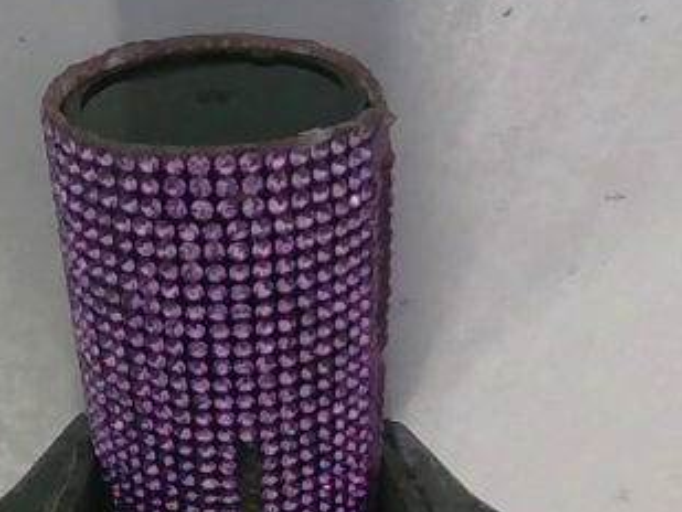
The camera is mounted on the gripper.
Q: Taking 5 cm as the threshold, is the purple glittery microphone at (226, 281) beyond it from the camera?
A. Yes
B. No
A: A.
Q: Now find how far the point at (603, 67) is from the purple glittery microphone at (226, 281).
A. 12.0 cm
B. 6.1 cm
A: B.
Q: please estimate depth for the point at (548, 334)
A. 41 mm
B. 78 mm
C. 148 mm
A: C.
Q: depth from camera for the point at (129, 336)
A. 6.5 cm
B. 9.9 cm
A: B.
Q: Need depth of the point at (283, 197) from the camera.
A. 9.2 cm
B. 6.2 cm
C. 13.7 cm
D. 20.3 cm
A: A.
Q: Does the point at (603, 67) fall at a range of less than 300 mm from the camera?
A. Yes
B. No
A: A.
